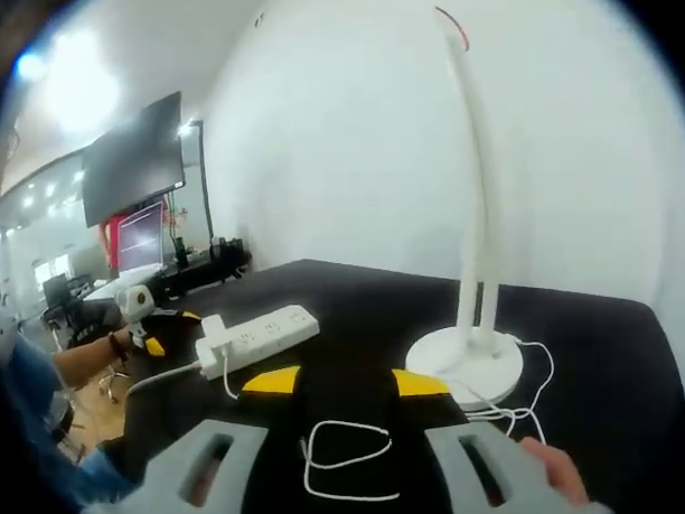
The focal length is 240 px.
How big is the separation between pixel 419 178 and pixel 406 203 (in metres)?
0.074

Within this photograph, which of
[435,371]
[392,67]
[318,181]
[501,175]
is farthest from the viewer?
[318,181]

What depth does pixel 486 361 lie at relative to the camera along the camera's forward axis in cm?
21.3

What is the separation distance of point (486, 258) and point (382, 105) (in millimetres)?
530

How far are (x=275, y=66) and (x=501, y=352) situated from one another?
1337mm

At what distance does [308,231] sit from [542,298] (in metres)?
0.828

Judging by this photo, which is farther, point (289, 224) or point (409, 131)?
point (289, 224)

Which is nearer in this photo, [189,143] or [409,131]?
[409,131]

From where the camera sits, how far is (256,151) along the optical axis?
1164 millimetres

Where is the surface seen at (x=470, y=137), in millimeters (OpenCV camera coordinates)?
(119, -113, 178)

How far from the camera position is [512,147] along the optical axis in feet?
1.118

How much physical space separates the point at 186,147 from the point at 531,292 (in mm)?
3190

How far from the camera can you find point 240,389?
9.91 inches

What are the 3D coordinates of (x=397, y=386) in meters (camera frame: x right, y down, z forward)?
(0.023, 0.053, 0.085)

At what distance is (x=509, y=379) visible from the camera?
0.175 meters

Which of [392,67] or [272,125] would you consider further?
[272,125]

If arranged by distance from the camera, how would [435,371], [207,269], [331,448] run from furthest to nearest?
[207,269], [435,371], [331,448]

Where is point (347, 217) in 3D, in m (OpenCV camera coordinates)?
(0.016, -0.126, 0.756)

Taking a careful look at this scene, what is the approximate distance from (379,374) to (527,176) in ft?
1.445

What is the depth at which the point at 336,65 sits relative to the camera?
0.606 m

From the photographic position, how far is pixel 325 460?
14.7 cm

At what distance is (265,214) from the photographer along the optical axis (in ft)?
4.013

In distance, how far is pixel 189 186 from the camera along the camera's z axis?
2.267 meters
